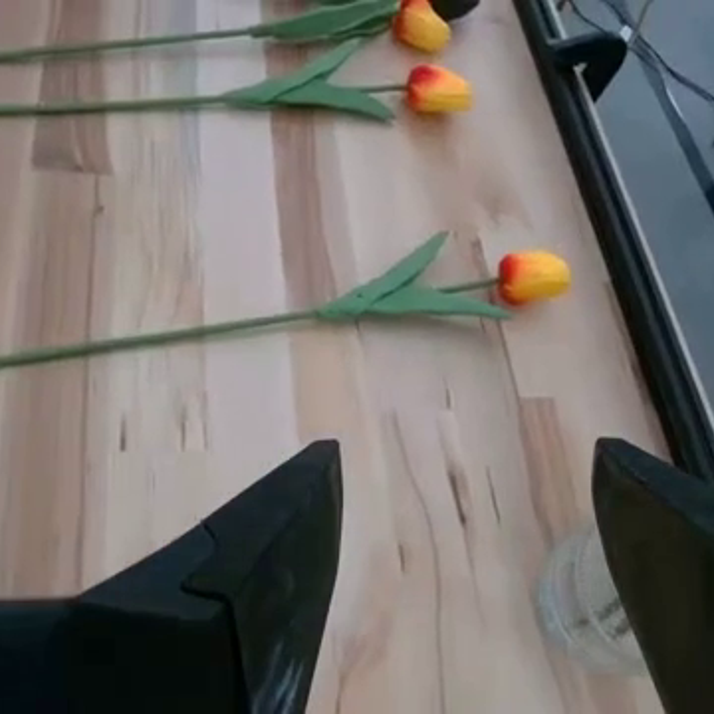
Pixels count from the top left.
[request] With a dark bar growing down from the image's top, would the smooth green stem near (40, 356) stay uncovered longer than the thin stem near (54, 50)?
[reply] Yes.
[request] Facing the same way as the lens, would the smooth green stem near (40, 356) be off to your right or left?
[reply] Left.
